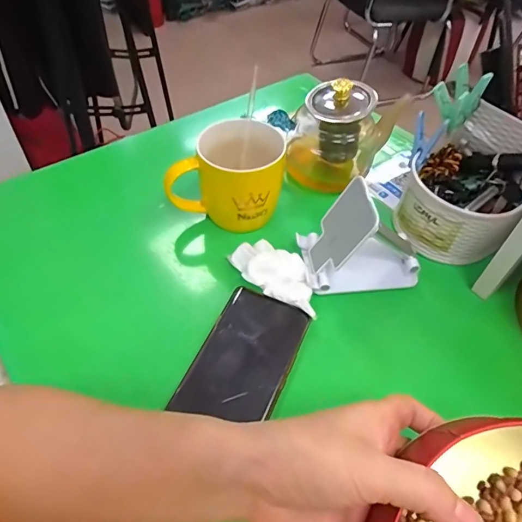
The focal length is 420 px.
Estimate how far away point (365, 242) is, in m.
0.359
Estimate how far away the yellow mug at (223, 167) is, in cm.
43.7
